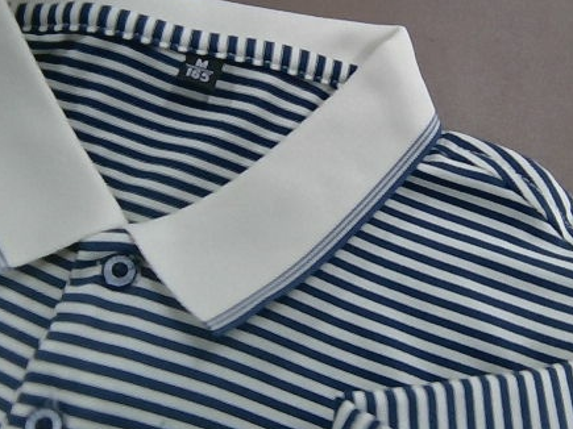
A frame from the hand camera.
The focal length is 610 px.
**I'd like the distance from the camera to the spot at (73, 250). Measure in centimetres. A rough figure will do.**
20 cm.

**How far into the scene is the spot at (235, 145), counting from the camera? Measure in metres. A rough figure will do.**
0.22 m.

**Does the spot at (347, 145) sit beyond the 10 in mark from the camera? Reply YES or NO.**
NO.

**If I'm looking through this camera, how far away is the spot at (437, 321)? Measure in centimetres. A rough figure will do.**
21 cm.

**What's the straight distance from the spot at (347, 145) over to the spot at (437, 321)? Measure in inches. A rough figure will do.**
3 in.

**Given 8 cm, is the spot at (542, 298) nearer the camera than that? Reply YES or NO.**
NO.

